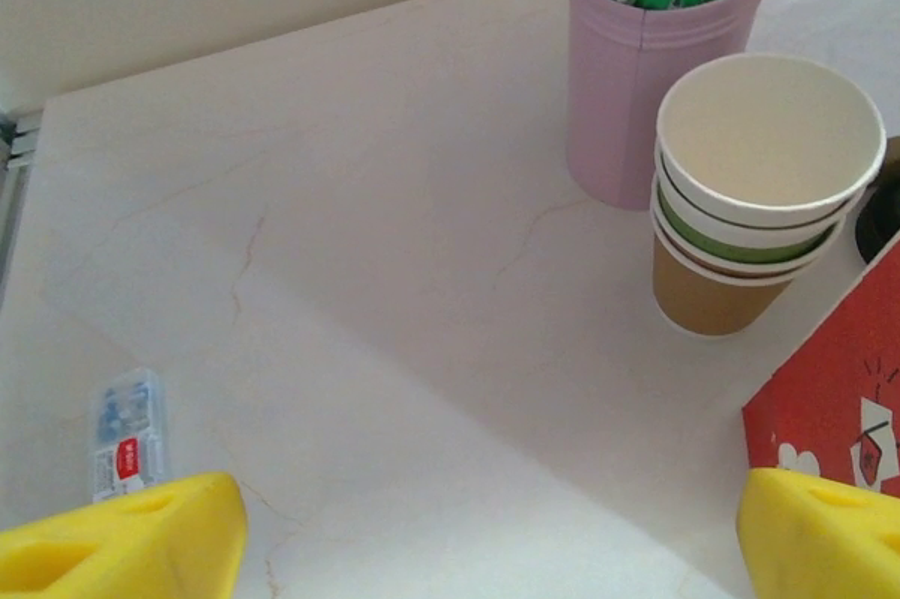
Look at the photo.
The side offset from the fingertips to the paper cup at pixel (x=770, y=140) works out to 5.5 in to the right.
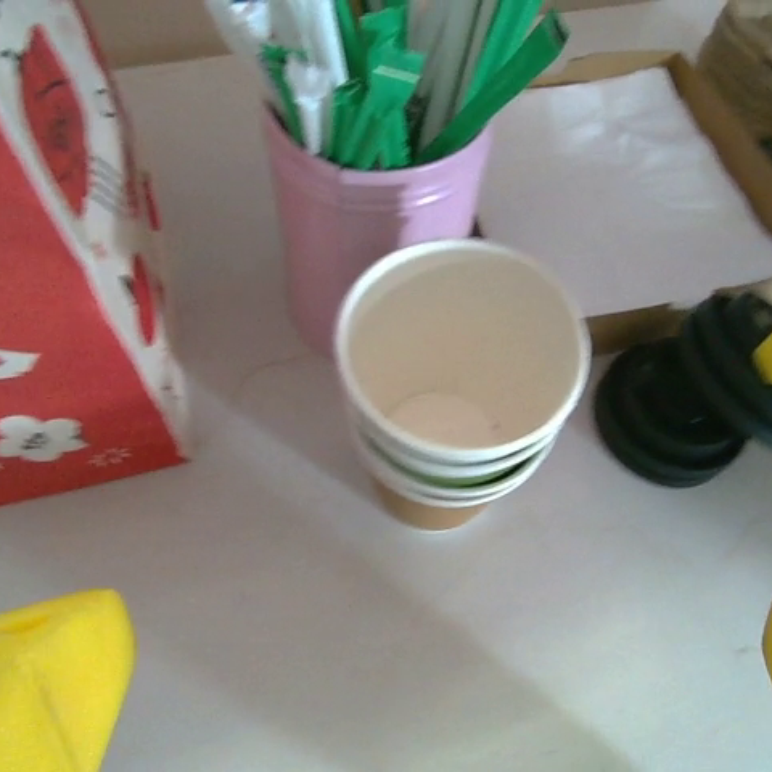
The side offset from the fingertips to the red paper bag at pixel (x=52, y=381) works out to 6.1 in to the left.
